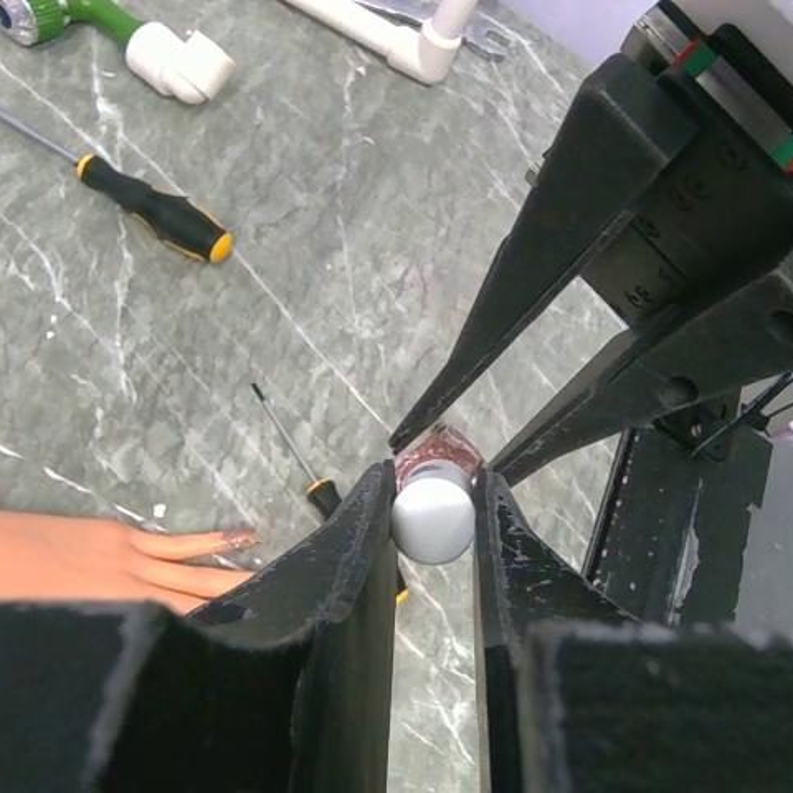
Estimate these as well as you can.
[INFO] L/R of the nails located at (x=230, y=539) w.r.t. gripper: left
[INFO] TCP to the nails located at (x=230, y=539) along tool axis: 0.10 metres
[INFO] the white cap located at (x=435, y=516) depth value: 0.12 metres
